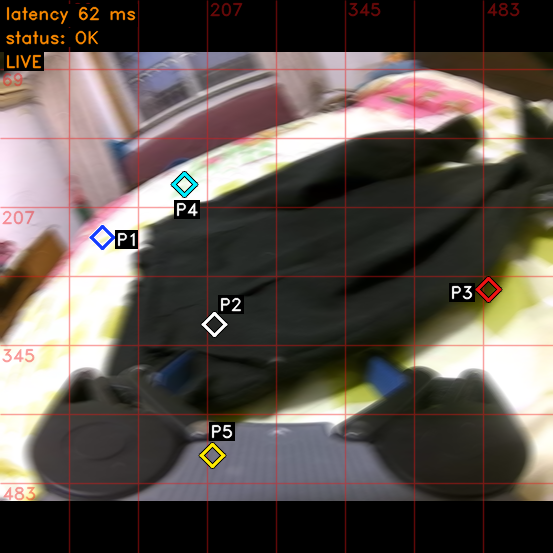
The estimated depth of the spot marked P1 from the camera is 53.9 cm.
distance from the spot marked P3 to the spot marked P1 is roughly 73.3 cm
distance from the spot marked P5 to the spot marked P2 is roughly 13.3 cm
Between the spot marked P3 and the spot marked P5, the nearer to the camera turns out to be the spot marked P5.
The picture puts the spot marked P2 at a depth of 17.9 cm.
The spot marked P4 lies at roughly 68.4 cm from the camera.
